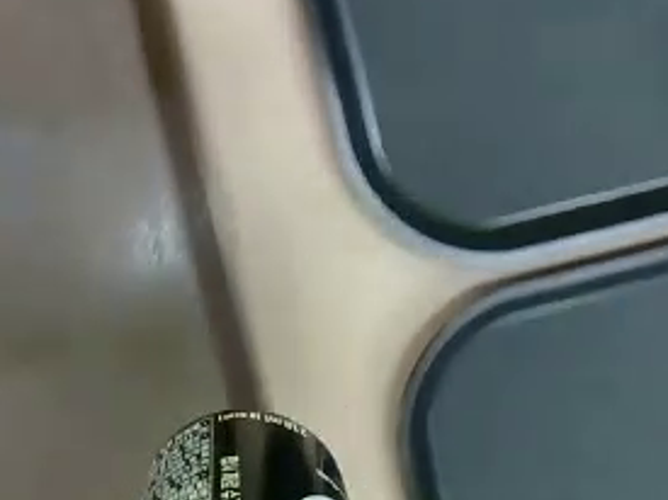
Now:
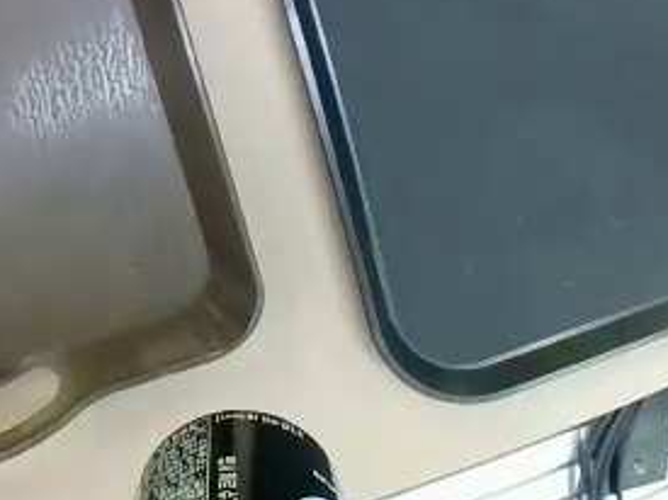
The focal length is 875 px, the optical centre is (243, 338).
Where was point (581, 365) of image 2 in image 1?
out of view
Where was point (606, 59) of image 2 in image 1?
out of view
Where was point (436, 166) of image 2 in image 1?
out of view
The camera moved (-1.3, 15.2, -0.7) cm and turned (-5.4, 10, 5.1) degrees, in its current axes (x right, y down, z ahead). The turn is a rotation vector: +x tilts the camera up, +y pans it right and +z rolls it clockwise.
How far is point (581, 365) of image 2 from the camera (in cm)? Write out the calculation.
In image 1: out of view, so can't triangulate
Depth ≈ 43.6 cm
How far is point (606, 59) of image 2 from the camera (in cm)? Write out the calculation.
In image 1: out of view, so can't triangulate
Depth ≈ 39.5 cm
